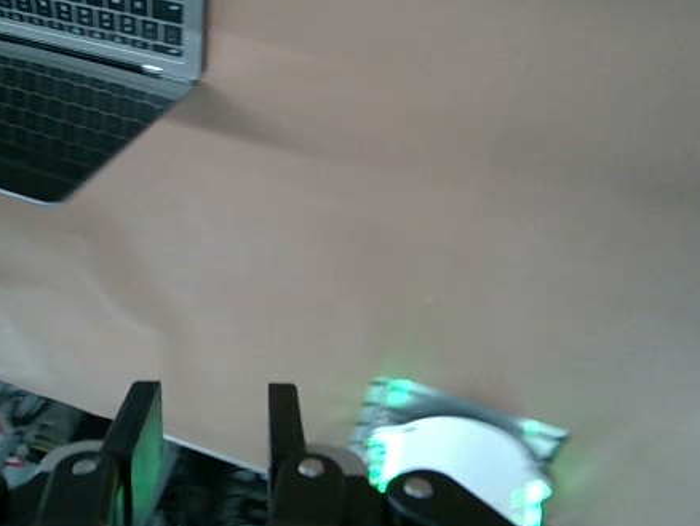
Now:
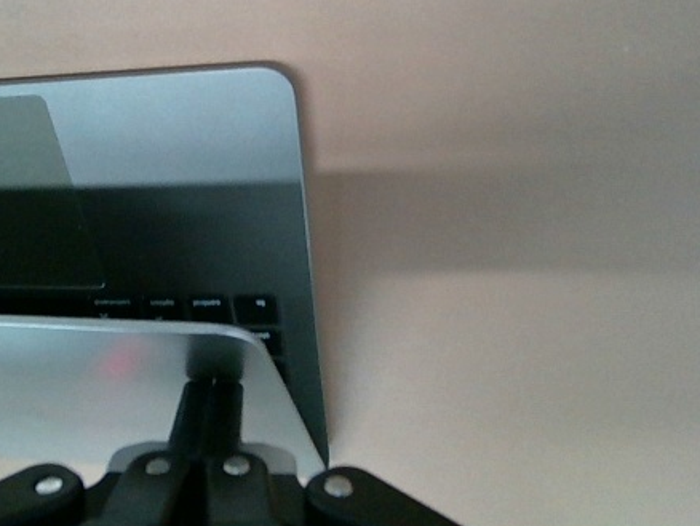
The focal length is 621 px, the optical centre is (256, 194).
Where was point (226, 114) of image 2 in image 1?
out of view
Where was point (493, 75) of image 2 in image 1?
out of view
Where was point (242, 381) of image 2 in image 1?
moved
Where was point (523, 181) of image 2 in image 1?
out of view
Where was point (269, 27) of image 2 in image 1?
out of view
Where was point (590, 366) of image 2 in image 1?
[350, 20]
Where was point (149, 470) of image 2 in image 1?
on the gripper
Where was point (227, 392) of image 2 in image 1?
on the gripper
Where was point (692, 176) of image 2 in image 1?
out of view
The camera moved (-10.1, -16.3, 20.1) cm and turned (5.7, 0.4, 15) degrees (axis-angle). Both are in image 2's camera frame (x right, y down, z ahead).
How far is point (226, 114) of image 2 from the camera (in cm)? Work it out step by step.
Match in image 1: out of view, so can't triangulate
Depth by eye ≈ 20.3 cm
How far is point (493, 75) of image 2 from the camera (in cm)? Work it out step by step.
Match in image 1: out of view, so can't triangulate
Depth by eye ≈ 19.2 cm
